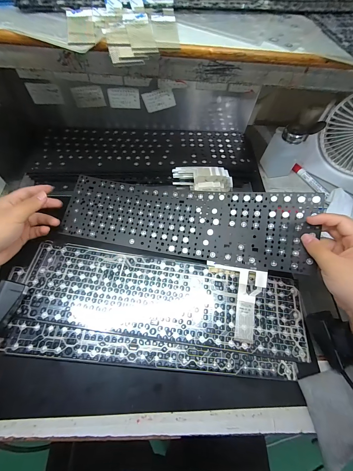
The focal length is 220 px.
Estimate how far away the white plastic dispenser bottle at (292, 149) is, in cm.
46.0
